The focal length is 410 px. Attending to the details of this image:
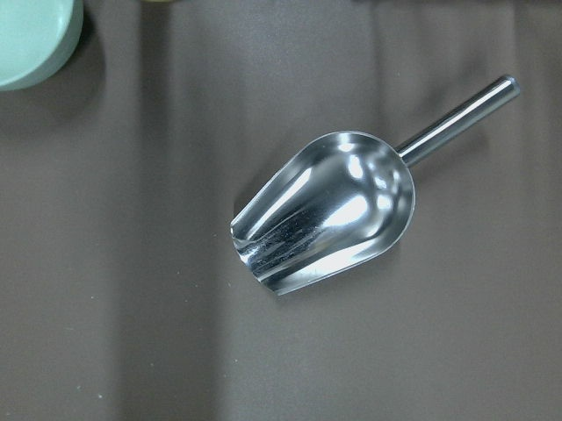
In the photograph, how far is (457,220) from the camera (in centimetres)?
34.0

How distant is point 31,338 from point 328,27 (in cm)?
36.2

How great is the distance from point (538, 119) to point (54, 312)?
438 mm

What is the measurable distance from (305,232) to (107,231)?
0.17m

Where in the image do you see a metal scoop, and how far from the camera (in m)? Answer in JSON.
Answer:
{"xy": [324, 210], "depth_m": 0.318}

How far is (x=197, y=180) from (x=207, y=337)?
0.434 feet

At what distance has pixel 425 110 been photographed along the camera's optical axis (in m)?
0.34

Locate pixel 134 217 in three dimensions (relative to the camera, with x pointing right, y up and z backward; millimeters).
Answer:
(-123, -7, -340)

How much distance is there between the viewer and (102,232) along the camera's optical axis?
0.34 m

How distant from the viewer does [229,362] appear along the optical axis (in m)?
0.34

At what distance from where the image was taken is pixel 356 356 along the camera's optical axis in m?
0.34

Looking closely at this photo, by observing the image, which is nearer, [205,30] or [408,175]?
[408,175]

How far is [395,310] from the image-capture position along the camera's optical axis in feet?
1.12

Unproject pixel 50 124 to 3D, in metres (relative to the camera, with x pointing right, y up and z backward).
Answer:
(-0.194, 0.071, -0.339)

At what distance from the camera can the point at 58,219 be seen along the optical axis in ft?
1.11

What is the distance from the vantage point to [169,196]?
1.115 feet

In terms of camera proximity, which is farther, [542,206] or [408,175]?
[542,206]
